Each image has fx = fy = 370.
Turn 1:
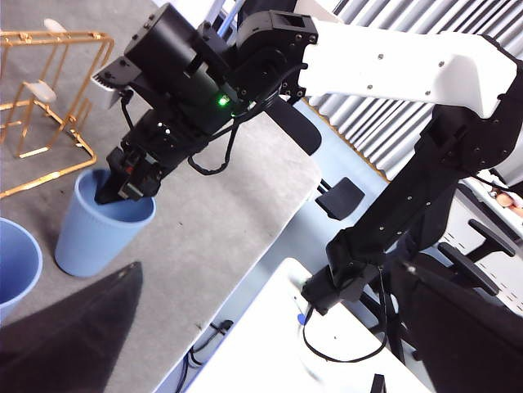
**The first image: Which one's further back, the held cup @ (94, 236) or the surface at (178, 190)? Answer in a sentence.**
The surface at (178, 190) is farther.

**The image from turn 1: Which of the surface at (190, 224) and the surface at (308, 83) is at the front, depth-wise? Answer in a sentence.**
The surface at (308, 83) is in front.

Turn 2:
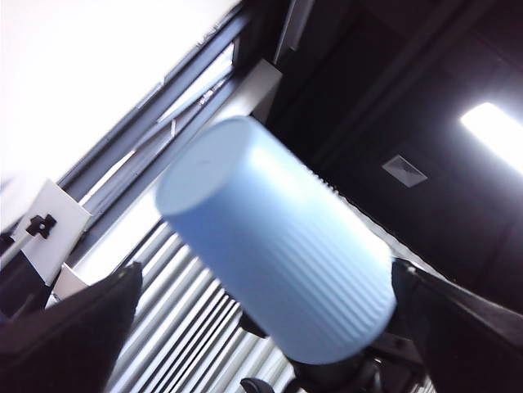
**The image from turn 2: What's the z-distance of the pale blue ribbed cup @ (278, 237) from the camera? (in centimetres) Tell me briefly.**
About 19.8cm from the camera.

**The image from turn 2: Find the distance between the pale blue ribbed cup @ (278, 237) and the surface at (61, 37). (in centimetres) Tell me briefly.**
Around 112.5cm.

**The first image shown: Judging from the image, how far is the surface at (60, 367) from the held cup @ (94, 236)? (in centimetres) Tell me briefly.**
30.6cm or so.

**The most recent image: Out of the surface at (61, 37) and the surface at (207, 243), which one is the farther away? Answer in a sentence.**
The surface at (61, 37) is the farther one.

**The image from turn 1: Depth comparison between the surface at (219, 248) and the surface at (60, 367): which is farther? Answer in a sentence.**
The surface at (219, 248) is more distant.

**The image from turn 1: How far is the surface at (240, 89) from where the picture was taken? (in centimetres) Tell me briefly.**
32.9cm, roughly.

